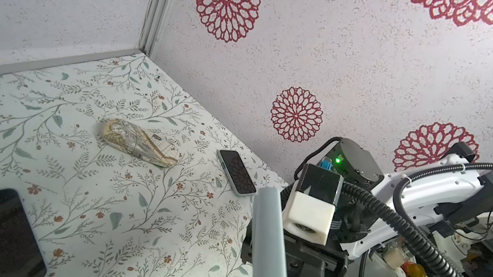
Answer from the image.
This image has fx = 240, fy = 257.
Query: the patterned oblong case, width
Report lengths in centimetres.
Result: For the patterned oblong case, the width is 5.8 cm.
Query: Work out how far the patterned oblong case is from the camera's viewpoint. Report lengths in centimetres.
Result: Measured from the camera, the patterned oblong case is 51.4 cm away.
